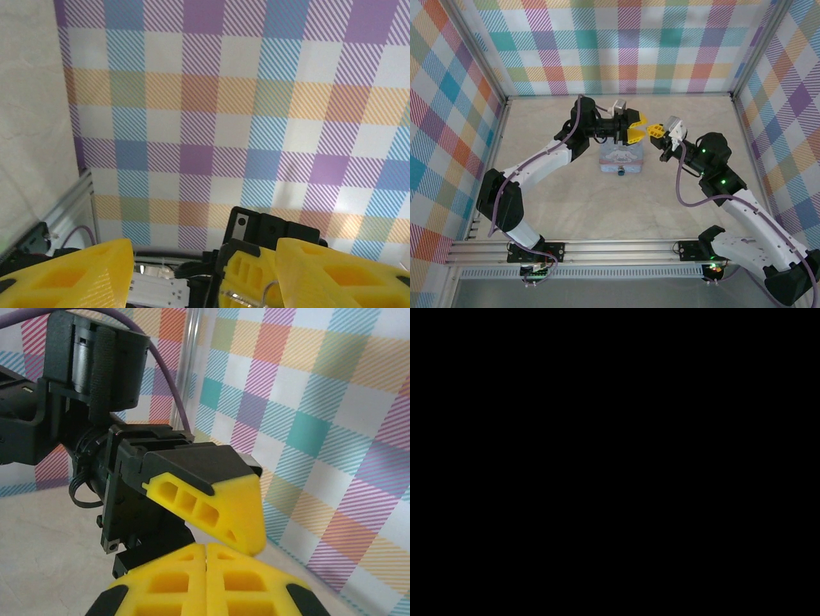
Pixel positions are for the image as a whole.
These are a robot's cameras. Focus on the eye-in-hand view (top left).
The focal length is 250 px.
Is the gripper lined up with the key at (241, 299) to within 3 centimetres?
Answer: nope
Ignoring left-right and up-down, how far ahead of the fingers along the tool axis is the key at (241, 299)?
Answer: approx. 1.7 centimetres
